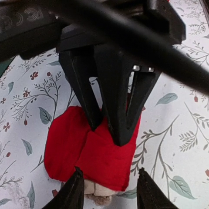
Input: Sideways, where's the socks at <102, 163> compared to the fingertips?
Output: Left: 0.6 centimetres.
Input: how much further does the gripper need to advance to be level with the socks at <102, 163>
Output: 1.3 centimetres.
